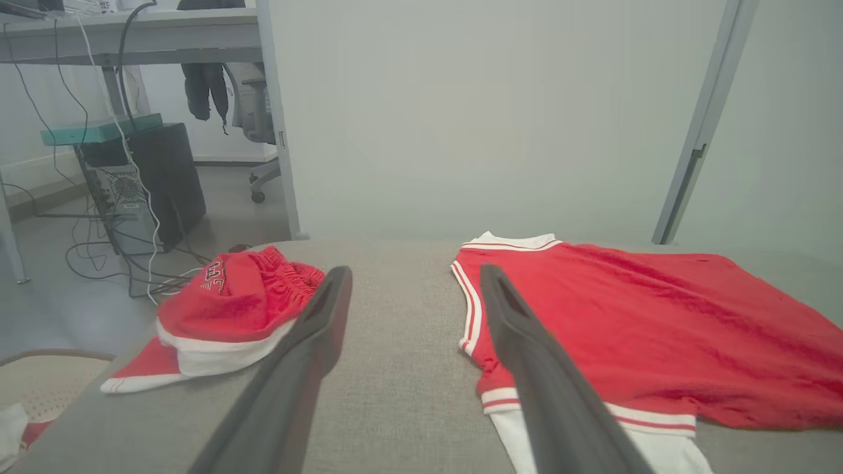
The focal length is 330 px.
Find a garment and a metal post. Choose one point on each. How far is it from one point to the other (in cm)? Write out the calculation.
Garment: at (226, 318), depth ≈ 27.7 cm
Metal post: at (674, 206), depth ≈ 83.6 cm
Gap across the image ≈ 85.8 cm
Depth gap = 83.6 - 27.7 = 55.9 cm
Straight-line distance = sqrt(gap across the image^2 + depth gap^2) = sqrt(85.8^2 + 55.9^2) = 102.4 cm
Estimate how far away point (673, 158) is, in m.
0.777
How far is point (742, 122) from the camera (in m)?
0.732
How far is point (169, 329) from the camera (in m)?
0.264
